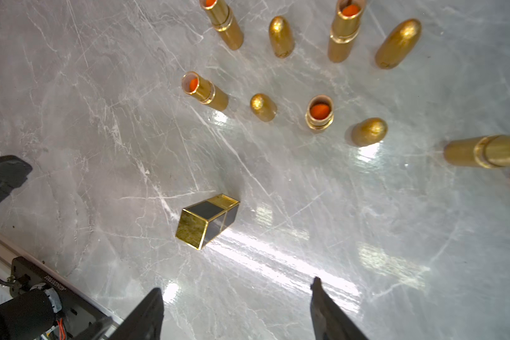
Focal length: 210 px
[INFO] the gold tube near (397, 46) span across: 18 millimetres.
